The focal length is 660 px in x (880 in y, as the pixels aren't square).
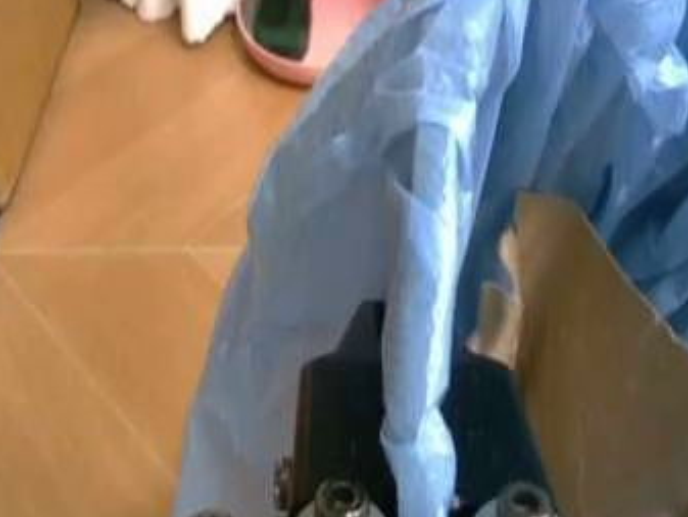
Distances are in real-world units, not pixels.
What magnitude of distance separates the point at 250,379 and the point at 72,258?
0.57 m

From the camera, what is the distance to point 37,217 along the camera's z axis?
27.45 inches

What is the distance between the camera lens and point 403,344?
94 millimetres

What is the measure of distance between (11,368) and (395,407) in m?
0.59

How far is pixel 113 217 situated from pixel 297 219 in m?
0.61

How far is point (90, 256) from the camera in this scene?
672 mm

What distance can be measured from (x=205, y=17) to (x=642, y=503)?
31.41 inches

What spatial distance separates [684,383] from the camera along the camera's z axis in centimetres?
15.2

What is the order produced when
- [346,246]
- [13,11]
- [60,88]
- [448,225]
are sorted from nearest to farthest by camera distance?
[448,225]
[346,246]
[13,11]
[60,88]

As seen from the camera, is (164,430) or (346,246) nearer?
(346,246)

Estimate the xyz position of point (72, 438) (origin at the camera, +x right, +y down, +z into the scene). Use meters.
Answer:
(-0.232, 0.115, 0.555)

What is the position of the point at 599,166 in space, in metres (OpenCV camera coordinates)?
(0.069, -0.018, 0.183)

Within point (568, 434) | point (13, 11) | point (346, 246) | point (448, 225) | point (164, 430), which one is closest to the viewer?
point (448, 225)

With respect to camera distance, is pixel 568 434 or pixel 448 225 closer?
pixel 448 225

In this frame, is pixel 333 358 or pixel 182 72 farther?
pixel 182 72

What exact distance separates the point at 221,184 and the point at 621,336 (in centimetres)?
61.6

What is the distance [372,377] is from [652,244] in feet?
0.41

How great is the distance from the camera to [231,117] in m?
0.81

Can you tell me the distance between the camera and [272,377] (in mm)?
150

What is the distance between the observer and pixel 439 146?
0.10m

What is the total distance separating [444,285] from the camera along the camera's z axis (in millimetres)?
97

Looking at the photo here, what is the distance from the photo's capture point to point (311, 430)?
105 millimetres

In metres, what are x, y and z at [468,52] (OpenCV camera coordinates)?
(0.020, -0.025, 0.111)
